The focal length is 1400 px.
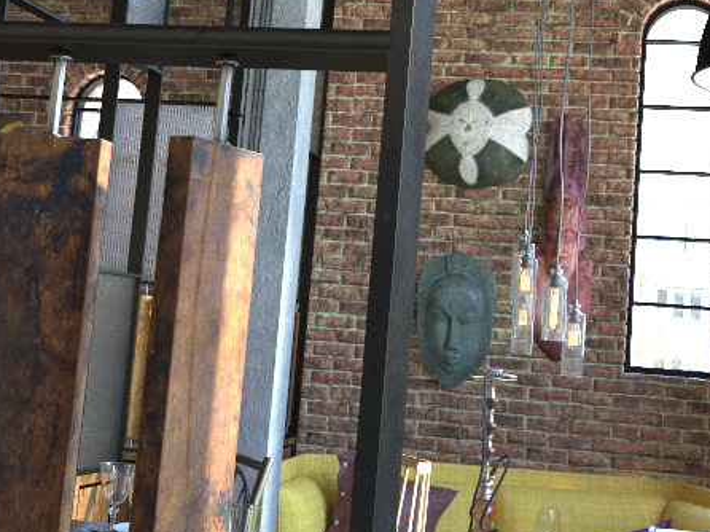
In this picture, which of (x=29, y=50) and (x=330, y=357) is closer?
(x=29, y=50)

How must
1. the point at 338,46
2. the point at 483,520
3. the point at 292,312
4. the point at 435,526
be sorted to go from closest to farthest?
the point at 338,46
the point at 483,520
the point at 292,312
the point at 435,526

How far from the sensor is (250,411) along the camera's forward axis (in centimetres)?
528

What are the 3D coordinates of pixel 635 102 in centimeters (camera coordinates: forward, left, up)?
(651, -132, 76)

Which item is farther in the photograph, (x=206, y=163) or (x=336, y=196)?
(x=336, y=196)

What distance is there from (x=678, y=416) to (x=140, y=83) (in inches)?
122

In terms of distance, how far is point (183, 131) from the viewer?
16.9 feet

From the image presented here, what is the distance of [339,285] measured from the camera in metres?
6.43

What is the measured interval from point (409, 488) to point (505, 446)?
30.8 inches

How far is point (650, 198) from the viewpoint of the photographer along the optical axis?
21.6 feet

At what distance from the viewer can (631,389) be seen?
643 centimetres

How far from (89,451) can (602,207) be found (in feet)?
10.1

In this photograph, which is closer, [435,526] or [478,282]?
[435,526]

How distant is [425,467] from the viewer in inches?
135

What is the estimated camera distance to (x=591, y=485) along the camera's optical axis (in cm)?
634

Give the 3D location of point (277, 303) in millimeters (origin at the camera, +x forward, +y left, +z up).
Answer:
(5280, 286, -136)

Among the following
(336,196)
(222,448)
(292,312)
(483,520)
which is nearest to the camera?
(222,448)

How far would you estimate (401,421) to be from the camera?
0.67 metres

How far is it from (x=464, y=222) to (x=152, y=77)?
244 cm

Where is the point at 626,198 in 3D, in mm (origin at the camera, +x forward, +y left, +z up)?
(6488, -1261, 315)

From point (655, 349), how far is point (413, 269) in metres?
6.04

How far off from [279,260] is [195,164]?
4.64 meters

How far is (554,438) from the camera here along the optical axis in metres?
6.50
